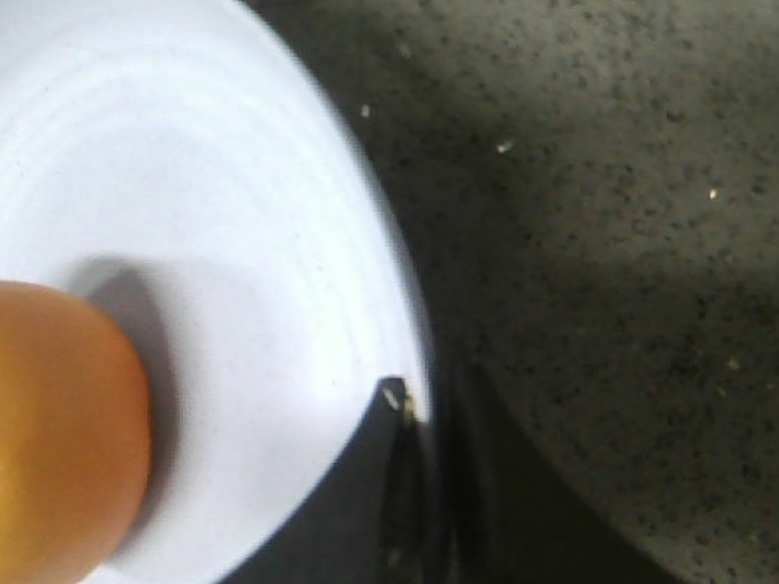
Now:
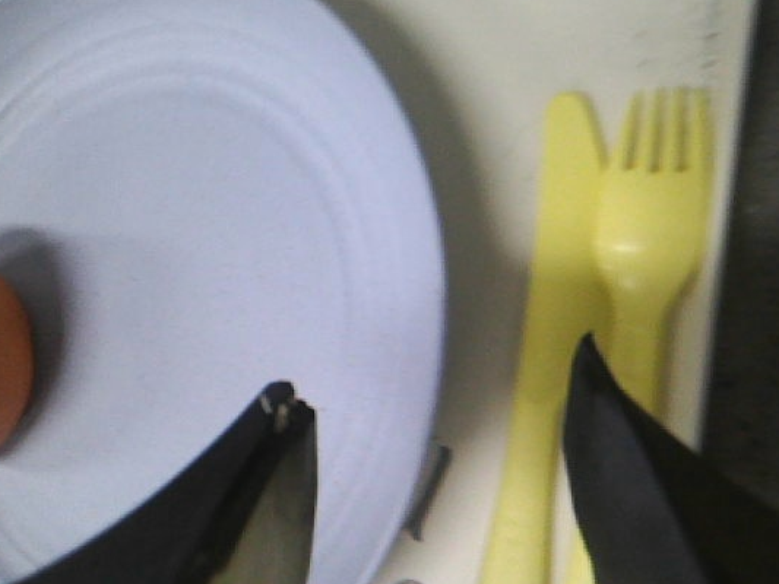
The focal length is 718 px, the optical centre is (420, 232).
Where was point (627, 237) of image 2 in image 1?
out of view
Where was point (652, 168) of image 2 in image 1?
out of view
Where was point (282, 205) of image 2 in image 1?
out of view
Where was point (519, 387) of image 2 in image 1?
out of view
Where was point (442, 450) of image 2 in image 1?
out of view
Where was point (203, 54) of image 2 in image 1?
out of view
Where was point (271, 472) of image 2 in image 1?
on the gripper
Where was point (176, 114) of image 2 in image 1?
out of view
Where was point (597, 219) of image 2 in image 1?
out of view
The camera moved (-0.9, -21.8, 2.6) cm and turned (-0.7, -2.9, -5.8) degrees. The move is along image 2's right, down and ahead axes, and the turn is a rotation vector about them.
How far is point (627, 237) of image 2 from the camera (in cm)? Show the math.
In image 1: out of view, so can't triangulate
Estimated depth ≈ 17.7 cm
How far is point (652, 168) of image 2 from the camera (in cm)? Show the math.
In image 1: out of view, so can't triangulate
Estimated depth ≈ 17.7 cm
